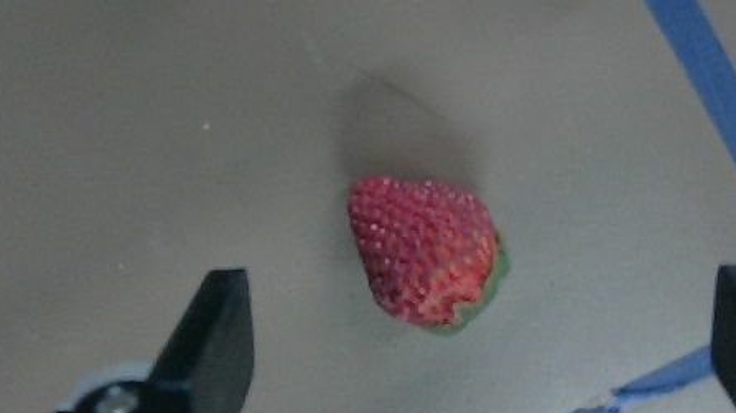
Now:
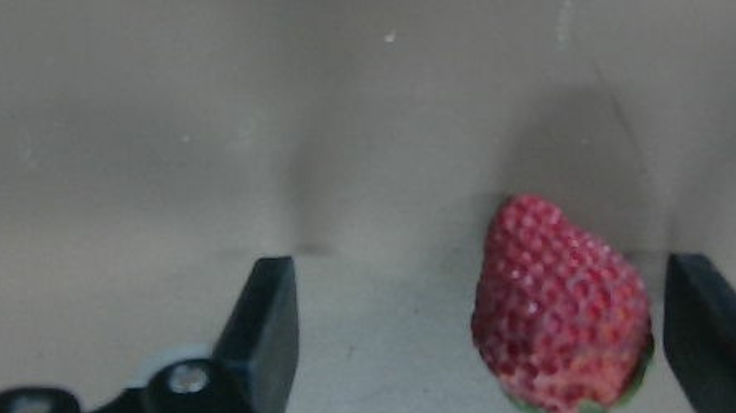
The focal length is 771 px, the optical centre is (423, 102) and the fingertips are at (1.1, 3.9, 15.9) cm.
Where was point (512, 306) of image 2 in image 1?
[376, 268]
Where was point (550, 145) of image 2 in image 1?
[361, 135]
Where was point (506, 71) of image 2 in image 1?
[297, 102]
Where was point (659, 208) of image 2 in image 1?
[468, 135]
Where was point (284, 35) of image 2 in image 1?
[135, 161]
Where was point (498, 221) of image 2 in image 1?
[349, 209]
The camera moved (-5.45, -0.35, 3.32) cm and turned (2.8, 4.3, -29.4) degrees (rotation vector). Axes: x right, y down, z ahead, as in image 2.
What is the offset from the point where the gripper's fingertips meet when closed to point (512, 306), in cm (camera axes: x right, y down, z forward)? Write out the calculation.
Match in image 1: (376, 268)
Lens distortion: small
With the camera's turn undone = (376, 268) rotated by (-2.8, -4.3, 29.4) degrees = (232, 248)
Disparity in x = 232 - 512 = -280 px
Pixels from centre = 232 - 423 = -191 px
Depth = (focal length · move right - pixels from centre · move ahead) / disparity = (771 · (-5.45) - (-191) · 3.32) / (-280) = (-4201.95 - (-634.12)) / (-280) = -3567.83 / (-280) = 12.7 cm
Right of the camera = (x - centre x) · depth / focal length = (512 - 423) · 12.7 / 771 = 1.5 cm
Down from the camera = (y - centre y) · depth / focal length = (306 - 102) · 12.7 / 771 = 3.4 cm
From the fingertips = (right, down, depth) - fingertips = (1.5, 3.4, 12.7) - (1.1, 3.9, 15.9) = (0.4, -0.5, -3.2) cm
Between the fingers? maybe
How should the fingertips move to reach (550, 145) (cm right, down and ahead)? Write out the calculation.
Match in image 1: (361, 135)
Lens distortion: small
With the camera's turn undone = (361, 135) rotated by (-2.8, -4.3, 29.4) degrees = (287, 122)
Disparity in x = 287 - 550 = -263 px
Pixels from centre = 287 - 423 = -136 px
Depth = (focal length · move right - pixels from centre · move ahead) / disparity = (771 · (-5.45) - (-136) · 3.32) / (-263) = (-4201.95 - (-451.52)) / (-263) = -3750.43 / (-263) = 14.3 cm
Right of the camera = (x - centre x) · depth / focal length = (550 - 423) · 14.3 / 771 = 2.4 cm
Down from the camera = (y - centre y) · depth / focal length = (145 - 102) · 14.3 / 771 = 0.8 cm
From the fingertips = (right, down, depth) - fingertips = (2.4, 0.8, 14.3) - (1.1, 3.9, 15.9) = (1.3, -3.1, -1.6) cm
Between the fingers? no
